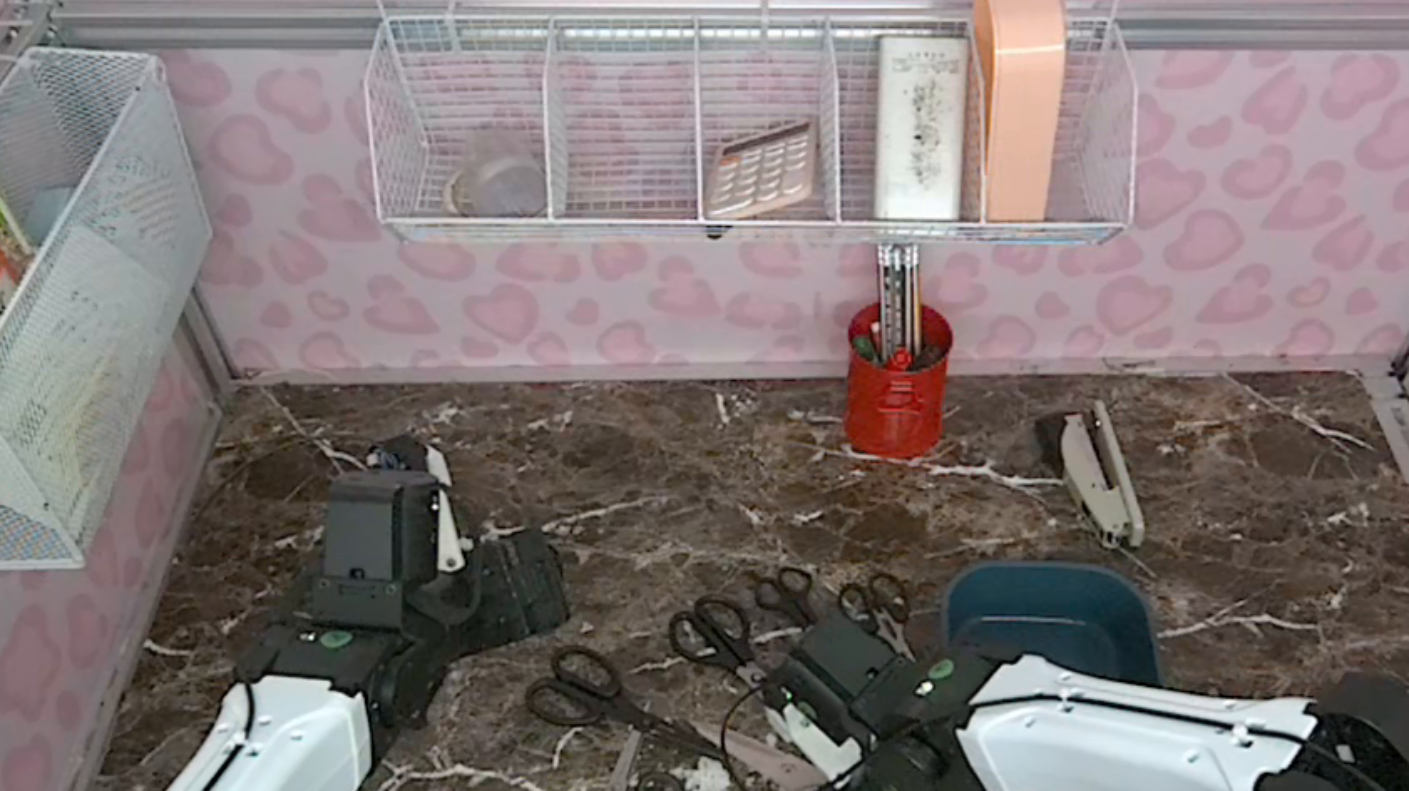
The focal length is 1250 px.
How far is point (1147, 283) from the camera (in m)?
1.20
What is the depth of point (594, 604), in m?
1.07
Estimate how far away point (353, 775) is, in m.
0.60
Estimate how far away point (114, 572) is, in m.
1.10
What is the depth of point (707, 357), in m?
1.26
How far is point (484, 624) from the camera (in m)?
0.79
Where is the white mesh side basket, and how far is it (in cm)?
(24, 460), 74.2 cm
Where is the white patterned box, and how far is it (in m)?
(921, 82), 0.940 m
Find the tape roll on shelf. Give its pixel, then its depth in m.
(497, 183), 0.944 m
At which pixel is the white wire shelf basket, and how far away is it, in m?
(871, 101), 0.955 m
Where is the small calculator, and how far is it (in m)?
(775, 171), 0.952 m
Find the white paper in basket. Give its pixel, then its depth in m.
(54, 408), 0.840 m
